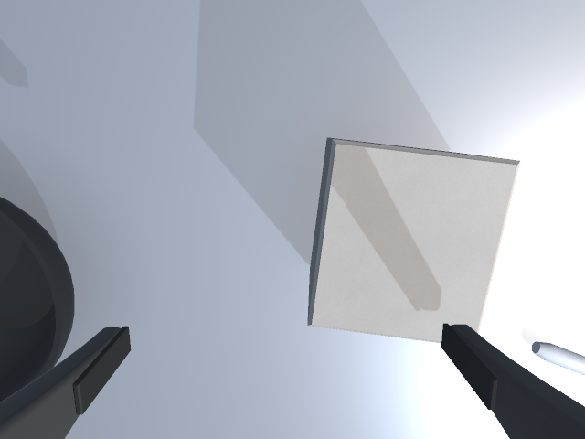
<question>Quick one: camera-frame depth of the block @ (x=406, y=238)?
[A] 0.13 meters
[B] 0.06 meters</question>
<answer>[A]</answer>
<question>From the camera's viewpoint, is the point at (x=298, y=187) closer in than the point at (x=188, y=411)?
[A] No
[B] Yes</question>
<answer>[B]</answer>
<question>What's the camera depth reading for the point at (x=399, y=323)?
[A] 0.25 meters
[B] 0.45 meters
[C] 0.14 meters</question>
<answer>[C]</answer>
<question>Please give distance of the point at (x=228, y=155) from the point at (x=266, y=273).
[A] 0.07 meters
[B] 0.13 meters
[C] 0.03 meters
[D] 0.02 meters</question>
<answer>[A]</answer>
